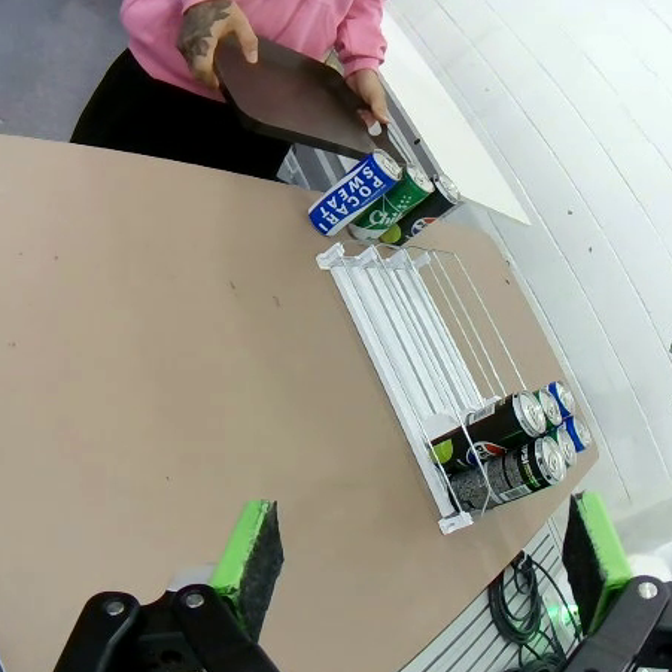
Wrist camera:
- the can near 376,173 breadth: 4.9 cm
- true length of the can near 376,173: 14.1 cm
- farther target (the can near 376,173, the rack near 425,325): the rack
